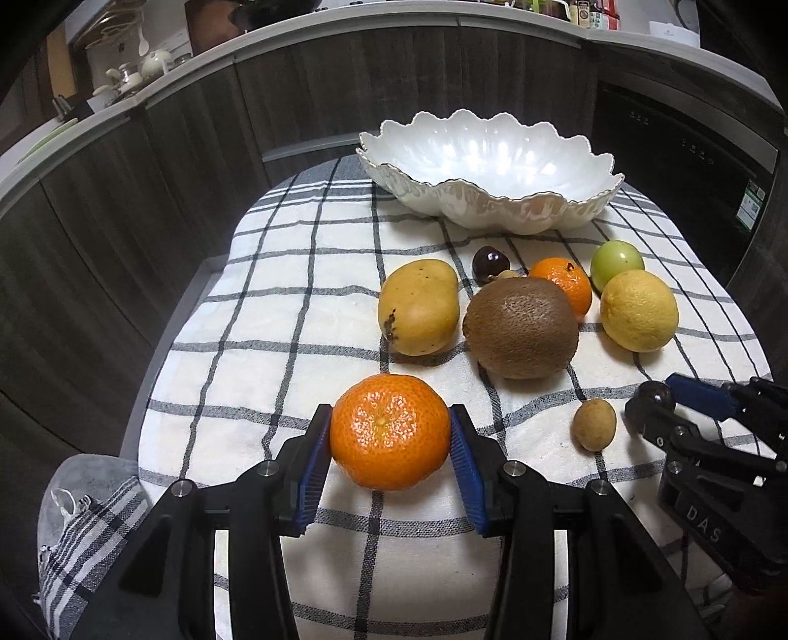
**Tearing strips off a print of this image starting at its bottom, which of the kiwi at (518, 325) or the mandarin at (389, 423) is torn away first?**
the mandarin

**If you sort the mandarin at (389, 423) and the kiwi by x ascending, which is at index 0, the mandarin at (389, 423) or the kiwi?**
the mandarin

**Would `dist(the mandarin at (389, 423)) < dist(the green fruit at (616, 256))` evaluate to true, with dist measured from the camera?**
yes

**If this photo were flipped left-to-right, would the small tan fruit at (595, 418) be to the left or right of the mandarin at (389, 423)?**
left

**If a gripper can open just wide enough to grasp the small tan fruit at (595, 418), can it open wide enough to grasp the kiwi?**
no

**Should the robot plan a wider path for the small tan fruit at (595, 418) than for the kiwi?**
no

